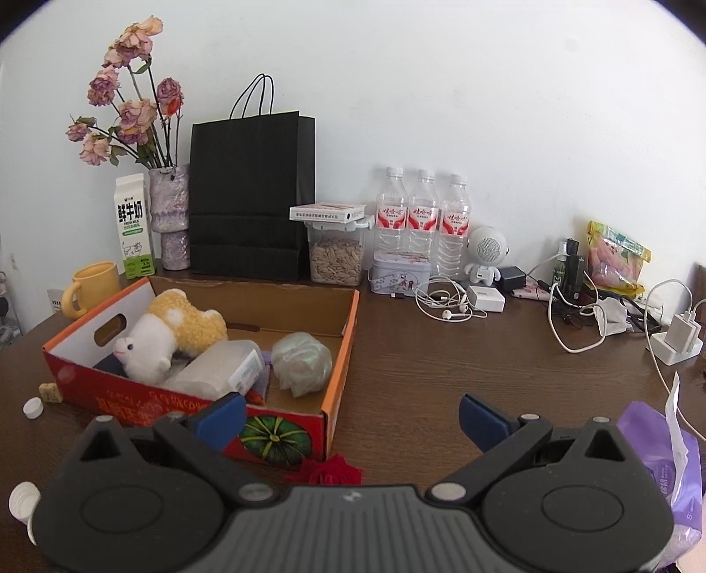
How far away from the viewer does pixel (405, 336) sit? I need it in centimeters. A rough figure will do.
About 46 cm from the camera.

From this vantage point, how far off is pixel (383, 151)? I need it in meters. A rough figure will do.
0.60 m, roughly.

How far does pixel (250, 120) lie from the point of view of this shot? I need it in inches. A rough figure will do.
The depth is 20 in.

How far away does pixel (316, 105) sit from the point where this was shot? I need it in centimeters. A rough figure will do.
58 cm from the camera.

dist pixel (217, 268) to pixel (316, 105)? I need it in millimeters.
My estimate is 405 mm.

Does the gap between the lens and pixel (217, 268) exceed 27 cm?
yes

